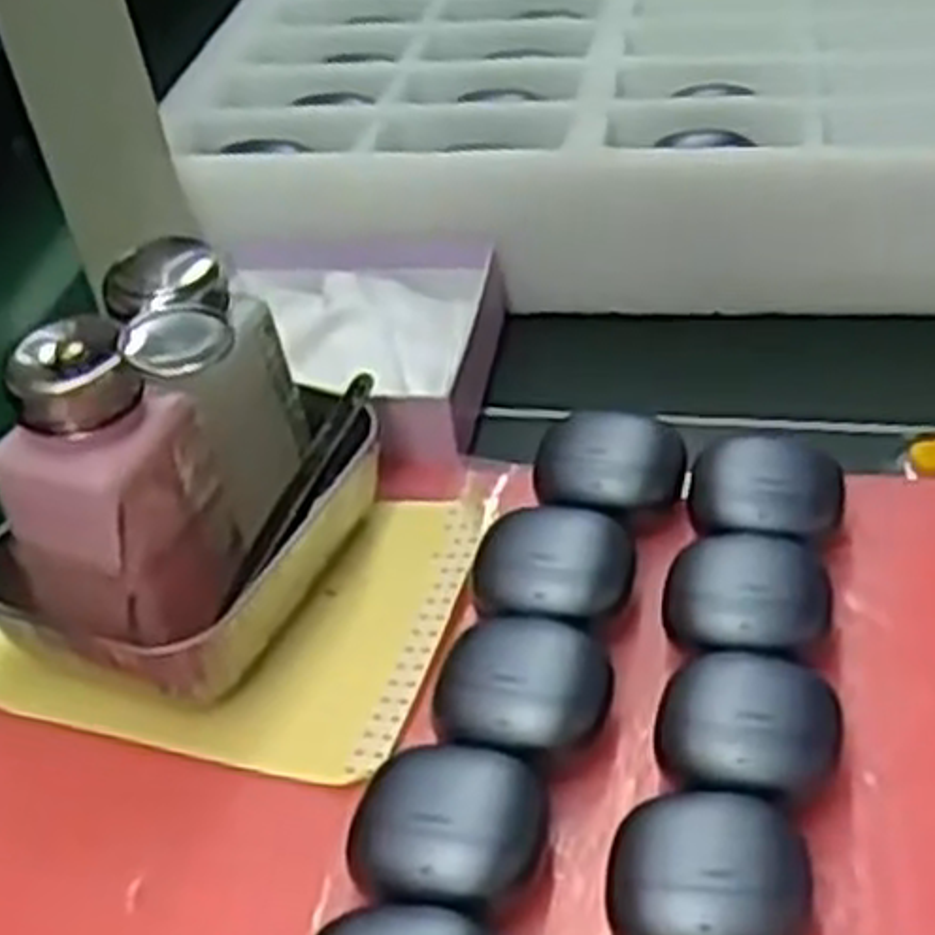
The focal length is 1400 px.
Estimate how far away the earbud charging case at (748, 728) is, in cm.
43.8
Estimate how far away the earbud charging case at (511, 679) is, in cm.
45.8
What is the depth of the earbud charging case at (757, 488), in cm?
53.5
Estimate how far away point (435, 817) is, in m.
0.40
